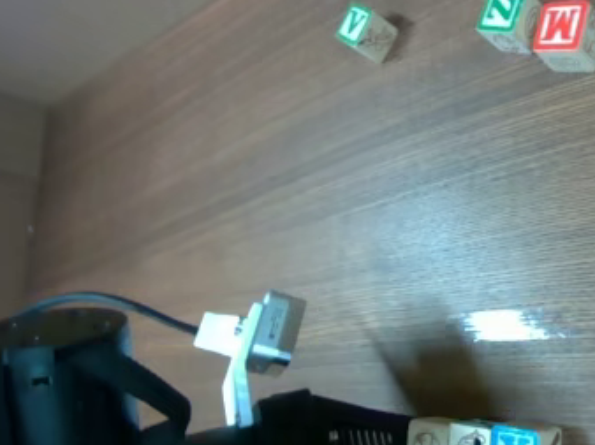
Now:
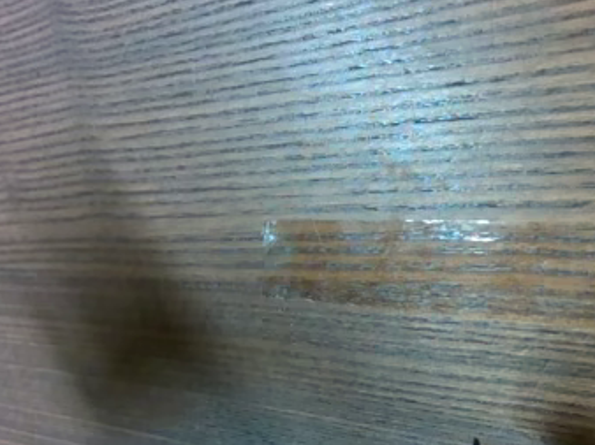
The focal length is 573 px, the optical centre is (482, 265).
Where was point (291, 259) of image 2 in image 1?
[455, 328]
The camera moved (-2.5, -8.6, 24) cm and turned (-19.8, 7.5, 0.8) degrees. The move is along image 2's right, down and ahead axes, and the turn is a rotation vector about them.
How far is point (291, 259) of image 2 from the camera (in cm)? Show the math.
In image 1: (455, 328)
Lens distortion: small
With the camera's turn undone = (455, 328) rotated by (19.8, -7.5, -0.8) degrees = (376, 127)
Shift in y = 127 - 259 = -132 px
Pixels from centre = 127 - 265 = -138 px
Depth = (focal length * move down - pixels from centre * move ahead) / shift = (573 * (-8.6) - (-138) * 24) / (-132) = (-4927.8 - (-3312)) / (-132) = -1615.8 / (-132) = 12.2 cm
